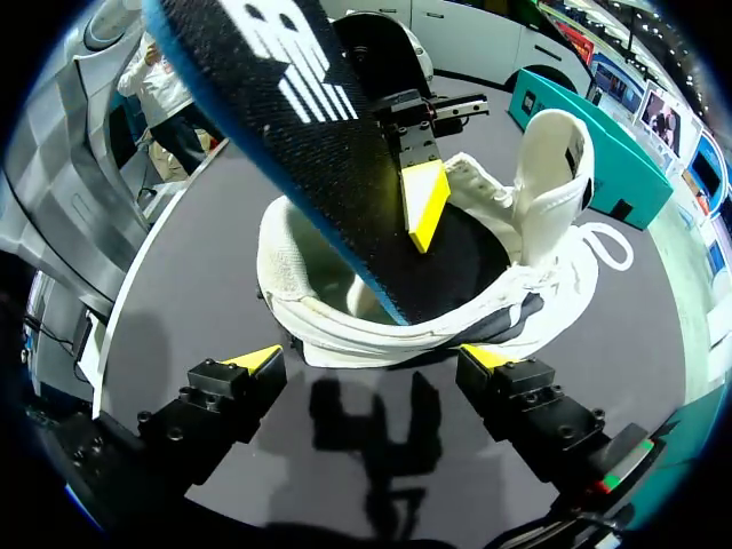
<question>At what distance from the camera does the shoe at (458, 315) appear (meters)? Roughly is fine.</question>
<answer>Looks like 0.10 m.</answer>
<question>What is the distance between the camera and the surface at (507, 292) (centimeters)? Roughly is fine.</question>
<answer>The camera is 10 cm from the surface at (507, 292).</answer>
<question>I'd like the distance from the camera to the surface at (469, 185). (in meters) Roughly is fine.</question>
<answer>0.13 m, roughly.</answer>
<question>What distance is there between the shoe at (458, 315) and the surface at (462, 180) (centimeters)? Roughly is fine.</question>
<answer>Roughly 8 cm.</answer>
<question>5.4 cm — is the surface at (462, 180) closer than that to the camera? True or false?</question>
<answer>False.</answer>
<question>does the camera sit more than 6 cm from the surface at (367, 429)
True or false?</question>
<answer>True.</answer>
